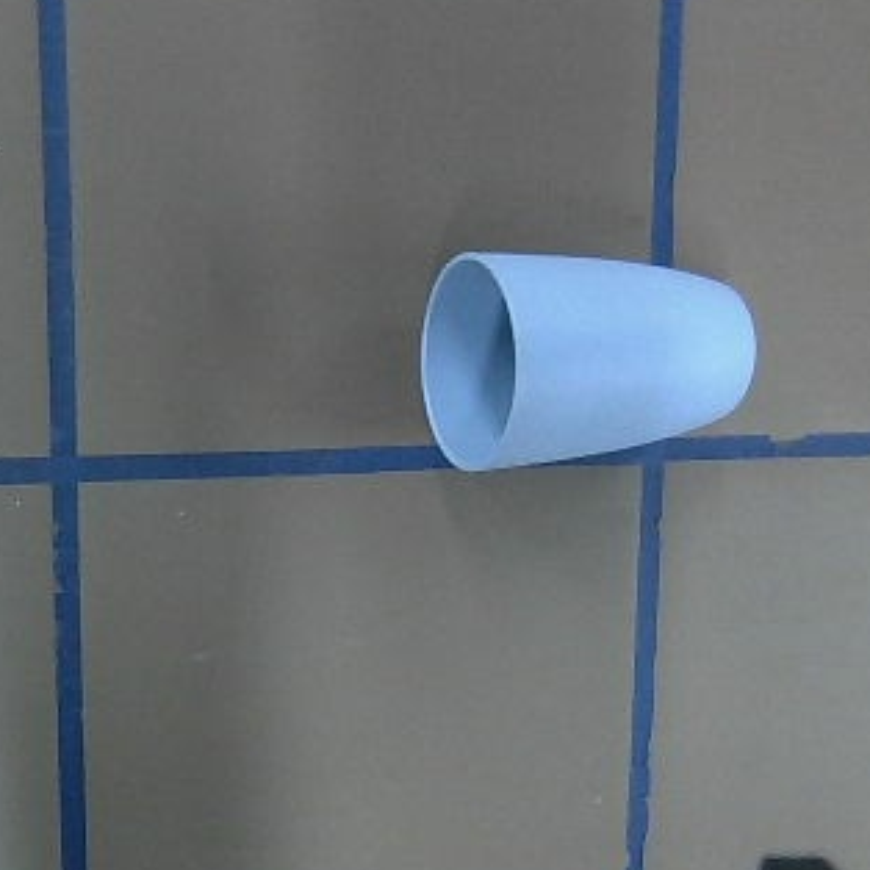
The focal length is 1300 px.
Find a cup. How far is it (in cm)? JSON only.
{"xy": [552, 356], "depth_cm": 43.3}
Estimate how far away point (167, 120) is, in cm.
46.7
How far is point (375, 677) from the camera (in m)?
0.517
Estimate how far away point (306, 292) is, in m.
0.488
